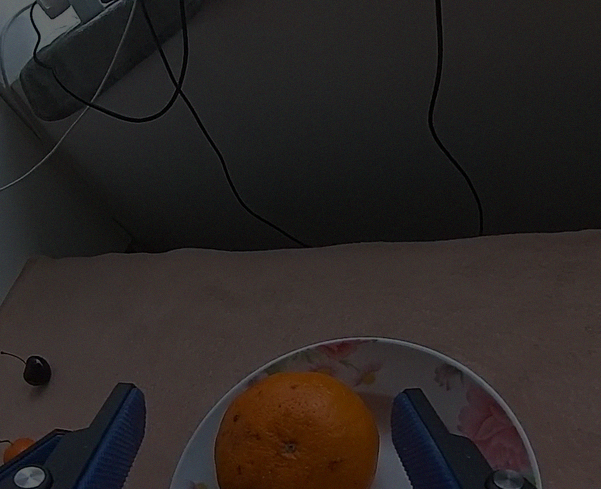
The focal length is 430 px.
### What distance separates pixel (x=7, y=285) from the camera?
Around 45.1 cm

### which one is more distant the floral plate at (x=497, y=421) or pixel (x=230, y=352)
Pixel (x=230, y=352)

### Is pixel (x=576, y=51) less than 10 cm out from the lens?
No

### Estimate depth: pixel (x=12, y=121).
Around 46.2 cm

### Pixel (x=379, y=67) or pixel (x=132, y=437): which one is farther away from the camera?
Pixel (x=379, y=67)

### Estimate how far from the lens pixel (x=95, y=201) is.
Around 59.5 cm

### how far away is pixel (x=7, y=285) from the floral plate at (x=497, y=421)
Around 54.5 cm

